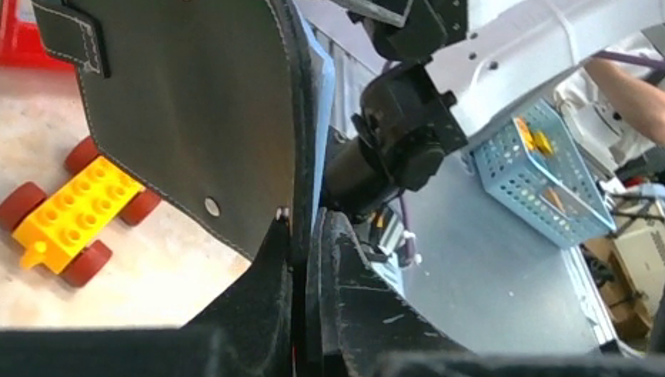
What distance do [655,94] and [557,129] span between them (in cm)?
33.0

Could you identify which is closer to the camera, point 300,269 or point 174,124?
point 300,269

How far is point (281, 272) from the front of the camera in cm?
10.5

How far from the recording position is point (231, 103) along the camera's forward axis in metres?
0.154

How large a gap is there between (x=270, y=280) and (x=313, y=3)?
742mm

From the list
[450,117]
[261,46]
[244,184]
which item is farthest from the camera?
[450,117]

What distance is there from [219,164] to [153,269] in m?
0.245

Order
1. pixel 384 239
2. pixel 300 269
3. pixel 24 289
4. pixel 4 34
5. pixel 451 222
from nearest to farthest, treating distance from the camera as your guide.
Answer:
pixel 300 269 → pixel 24 289 → pixel 4 34 → pixel 384 239 → pixel 451 222

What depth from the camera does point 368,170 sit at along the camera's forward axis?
1.768 feet

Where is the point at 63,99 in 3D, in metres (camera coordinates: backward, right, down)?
(-0.422, -0.189, -0.063)

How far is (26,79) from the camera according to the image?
1.337ft

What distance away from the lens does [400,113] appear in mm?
497

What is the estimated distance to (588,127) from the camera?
1474 millimetres

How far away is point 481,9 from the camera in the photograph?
15.47 inches

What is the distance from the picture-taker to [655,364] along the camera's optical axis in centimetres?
3.5

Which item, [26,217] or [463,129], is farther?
[463,129]

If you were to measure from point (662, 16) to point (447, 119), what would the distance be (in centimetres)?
17.3

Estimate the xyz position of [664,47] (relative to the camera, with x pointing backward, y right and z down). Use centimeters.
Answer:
(-98.7, 53.1, -22.6)

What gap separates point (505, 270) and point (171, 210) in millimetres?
479

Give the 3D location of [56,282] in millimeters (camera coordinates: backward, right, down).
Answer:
(-341, -154, 52)

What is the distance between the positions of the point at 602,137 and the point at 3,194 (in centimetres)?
140.0

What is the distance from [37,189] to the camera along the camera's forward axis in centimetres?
33.4

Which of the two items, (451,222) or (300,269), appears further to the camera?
(451,222)
